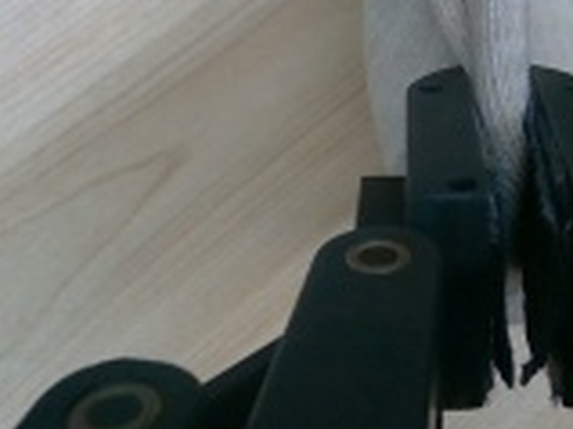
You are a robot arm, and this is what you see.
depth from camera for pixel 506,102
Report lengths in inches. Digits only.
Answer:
4.1
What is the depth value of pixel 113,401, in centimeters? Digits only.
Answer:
6.7
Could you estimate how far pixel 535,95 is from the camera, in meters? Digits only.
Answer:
0.106
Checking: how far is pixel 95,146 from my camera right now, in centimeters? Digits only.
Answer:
17.4
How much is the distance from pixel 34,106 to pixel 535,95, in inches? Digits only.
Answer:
4.3
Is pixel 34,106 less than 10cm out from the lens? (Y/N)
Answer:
N
